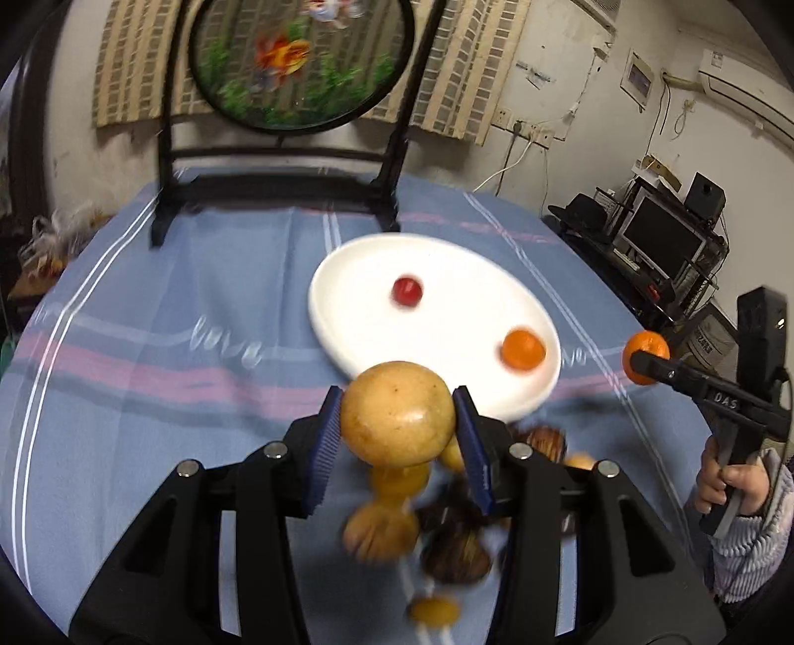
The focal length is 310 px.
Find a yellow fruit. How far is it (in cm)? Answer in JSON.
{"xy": [398, 411], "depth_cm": 9.8}
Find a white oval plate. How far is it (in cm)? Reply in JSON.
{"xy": [464, 314], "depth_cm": 33.0}
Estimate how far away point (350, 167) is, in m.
1.016
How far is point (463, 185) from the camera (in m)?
1.148
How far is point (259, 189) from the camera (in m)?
0.376
